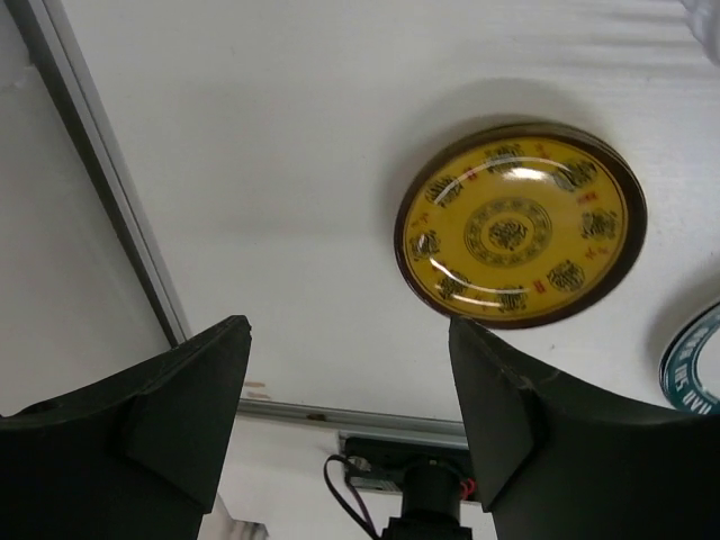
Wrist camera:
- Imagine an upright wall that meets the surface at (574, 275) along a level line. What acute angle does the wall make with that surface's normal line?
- 14°
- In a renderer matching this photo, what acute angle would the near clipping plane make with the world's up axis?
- 52°
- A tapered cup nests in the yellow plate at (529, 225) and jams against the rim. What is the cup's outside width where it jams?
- 0.137 m
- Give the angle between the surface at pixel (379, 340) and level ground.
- 0°
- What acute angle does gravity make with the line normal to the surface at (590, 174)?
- 17°
